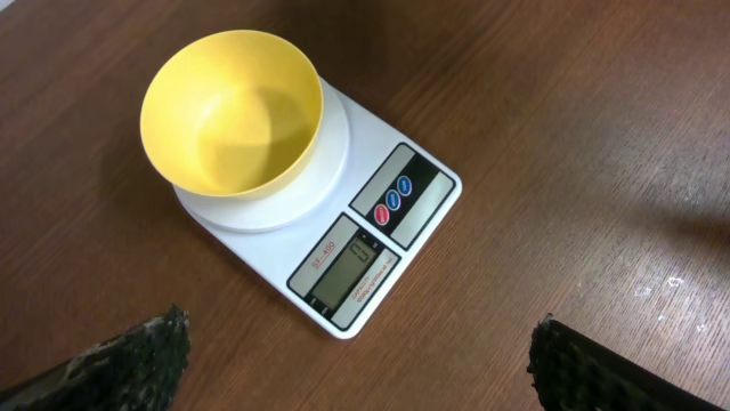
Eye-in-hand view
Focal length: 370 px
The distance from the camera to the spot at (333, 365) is twenty-seven centimetres.
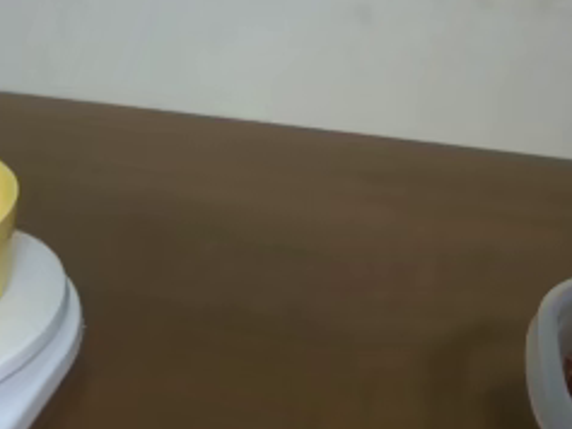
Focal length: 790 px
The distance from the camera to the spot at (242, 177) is fifty-six centimetres.
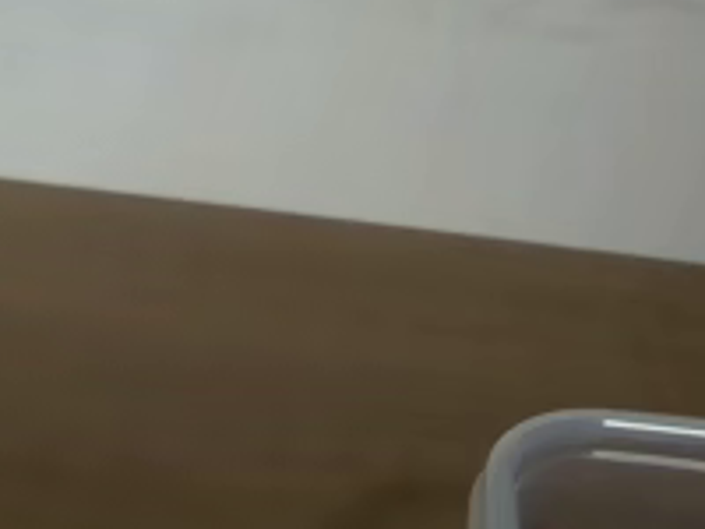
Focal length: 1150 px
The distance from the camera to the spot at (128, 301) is fifty-two centimetres.
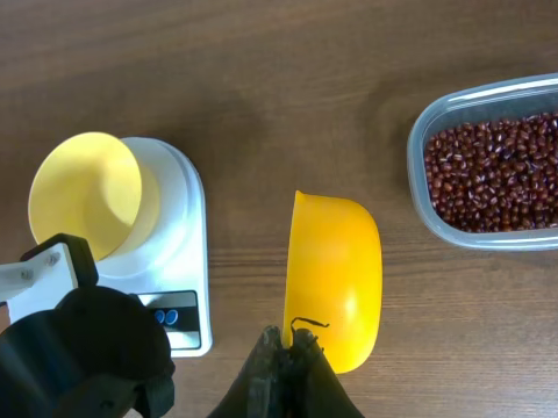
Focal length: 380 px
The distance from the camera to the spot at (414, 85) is thirty-six centimetres.
